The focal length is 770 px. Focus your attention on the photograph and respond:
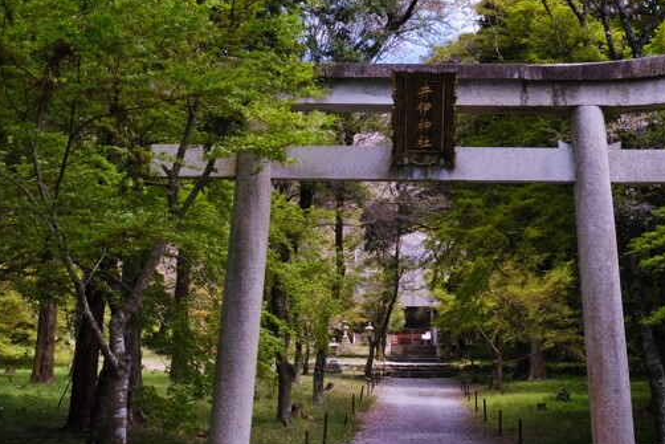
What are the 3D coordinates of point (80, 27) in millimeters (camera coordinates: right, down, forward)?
(-2026, -1582, 6532)

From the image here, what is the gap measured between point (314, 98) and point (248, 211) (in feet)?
5.38

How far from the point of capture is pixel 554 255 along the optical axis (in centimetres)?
1737

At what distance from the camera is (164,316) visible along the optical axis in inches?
475

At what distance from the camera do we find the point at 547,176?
9.75 meters

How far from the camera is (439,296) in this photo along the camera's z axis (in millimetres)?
32176

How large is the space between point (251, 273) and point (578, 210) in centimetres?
424

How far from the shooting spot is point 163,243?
328 inches

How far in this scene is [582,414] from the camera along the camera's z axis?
2127 centimetres

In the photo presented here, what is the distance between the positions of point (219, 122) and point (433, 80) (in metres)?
2.81

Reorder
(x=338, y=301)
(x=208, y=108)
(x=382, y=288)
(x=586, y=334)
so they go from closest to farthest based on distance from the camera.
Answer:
(x=208, y=108) < (x=586, y=334) < (x=338, y=301) < (x=382, y=288)

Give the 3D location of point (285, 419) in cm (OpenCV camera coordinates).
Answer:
(-110, 479, 1877)

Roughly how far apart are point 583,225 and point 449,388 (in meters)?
28.3

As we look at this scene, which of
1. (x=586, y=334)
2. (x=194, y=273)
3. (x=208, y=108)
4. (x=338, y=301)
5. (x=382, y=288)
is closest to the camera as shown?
(x=208, y=108)

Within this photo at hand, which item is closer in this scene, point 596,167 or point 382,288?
point 596,167

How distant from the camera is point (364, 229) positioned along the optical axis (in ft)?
83.3

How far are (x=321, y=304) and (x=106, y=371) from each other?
861 cm

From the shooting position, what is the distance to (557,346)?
103ft

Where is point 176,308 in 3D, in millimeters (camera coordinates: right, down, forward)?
(-2288, 1289, 11763)

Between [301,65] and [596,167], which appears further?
[596,167]

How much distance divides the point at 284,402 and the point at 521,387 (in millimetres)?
15185

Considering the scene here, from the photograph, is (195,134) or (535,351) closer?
(195,134)

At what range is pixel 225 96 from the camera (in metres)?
7.38
